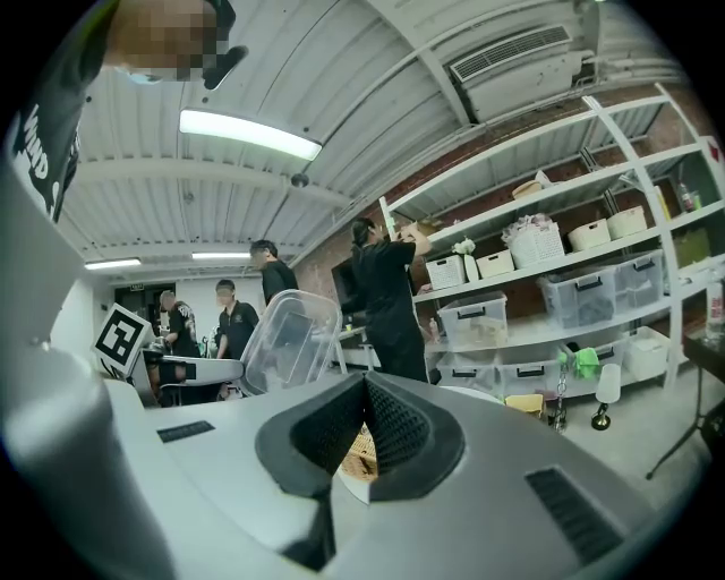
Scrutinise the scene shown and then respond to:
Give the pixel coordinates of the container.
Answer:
(286, 335)

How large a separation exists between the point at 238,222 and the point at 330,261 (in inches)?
69.61

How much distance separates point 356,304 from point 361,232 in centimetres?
116.2

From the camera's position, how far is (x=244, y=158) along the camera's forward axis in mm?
1364

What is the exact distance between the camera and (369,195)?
217.2 centimetres

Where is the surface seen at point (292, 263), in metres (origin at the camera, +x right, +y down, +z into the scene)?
(-1.720, -0.630, 3.933)

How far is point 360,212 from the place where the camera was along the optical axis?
8.322ft

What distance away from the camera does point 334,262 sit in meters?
3.022

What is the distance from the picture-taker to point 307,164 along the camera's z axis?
177.8 centimetres

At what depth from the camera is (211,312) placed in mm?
3547

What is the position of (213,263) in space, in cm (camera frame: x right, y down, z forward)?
(-351.2, -60.9, 321.3)

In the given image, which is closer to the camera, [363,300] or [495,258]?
[495,258]

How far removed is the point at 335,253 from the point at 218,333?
7.916 ft

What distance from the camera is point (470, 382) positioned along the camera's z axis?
1.035 m

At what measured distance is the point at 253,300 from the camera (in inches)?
172.89

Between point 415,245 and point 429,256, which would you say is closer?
point 415,245

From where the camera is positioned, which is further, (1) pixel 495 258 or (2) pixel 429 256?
(2) pixel 429 256

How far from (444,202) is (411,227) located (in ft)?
2.022
